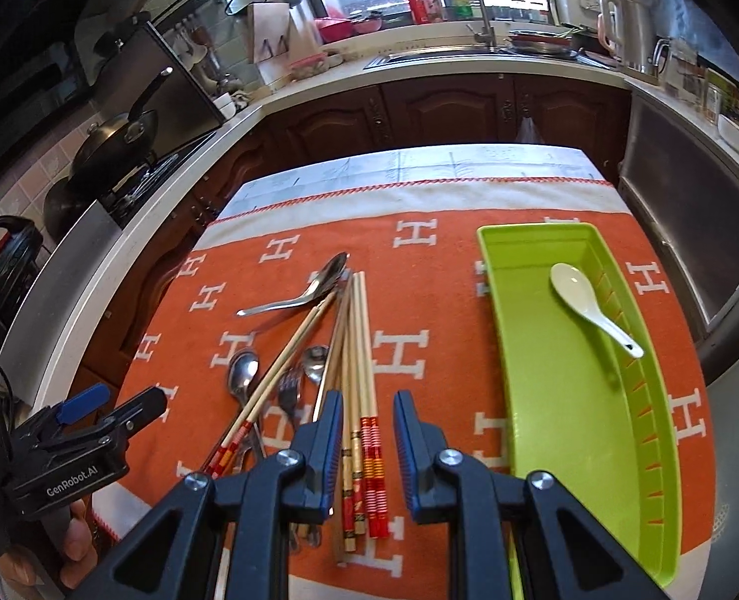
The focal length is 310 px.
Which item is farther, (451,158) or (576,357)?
(451,158)

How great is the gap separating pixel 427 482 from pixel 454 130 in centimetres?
89.3

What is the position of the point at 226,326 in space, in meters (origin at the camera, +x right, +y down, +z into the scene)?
(-0.162, 0.028, 0.319)

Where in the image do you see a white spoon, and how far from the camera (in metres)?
(589, 303), 0.209 metres

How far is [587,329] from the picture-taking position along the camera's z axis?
207mm

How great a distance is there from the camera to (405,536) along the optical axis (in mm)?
155

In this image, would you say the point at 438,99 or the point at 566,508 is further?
the point at 438,99

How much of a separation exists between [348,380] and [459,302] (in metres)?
0.117

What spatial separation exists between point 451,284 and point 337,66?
1133 millimetres

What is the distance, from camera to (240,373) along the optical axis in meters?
0.260

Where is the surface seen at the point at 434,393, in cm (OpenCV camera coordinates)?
(4.9, 6.9, 21.7)

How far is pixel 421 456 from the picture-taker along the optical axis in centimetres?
7.9

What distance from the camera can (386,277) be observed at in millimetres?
300

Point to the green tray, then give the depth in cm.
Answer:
(555,425), 17.2 cm

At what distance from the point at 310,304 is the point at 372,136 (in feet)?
2.269

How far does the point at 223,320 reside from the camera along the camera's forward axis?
0.327m

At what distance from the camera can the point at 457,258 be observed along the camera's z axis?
294mm

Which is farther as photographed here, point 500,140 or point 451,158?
point 500,140

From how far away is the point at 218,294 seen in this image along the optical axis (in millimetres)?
358
